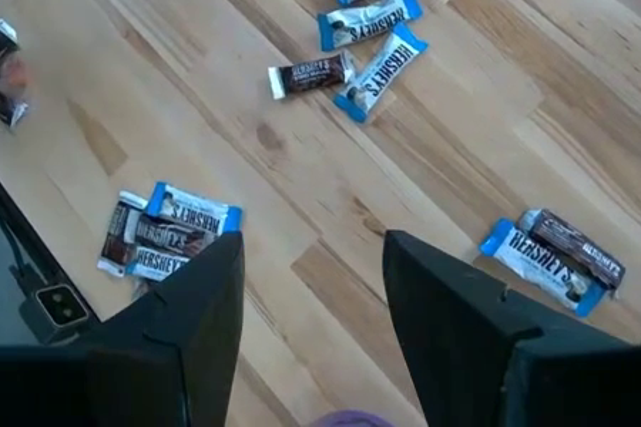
**So if I just push forward from here, do I pass within 2 centimeters of the brown candy bar at (329, 71)? Write 1 for yes and 0 for no.**
0

**How far to go forward till I'm level with the brown candy bar at (329, 71)? (Unit: cm) A rough figure will do. Tell me briefly.**
That'd be 32 centimeters.

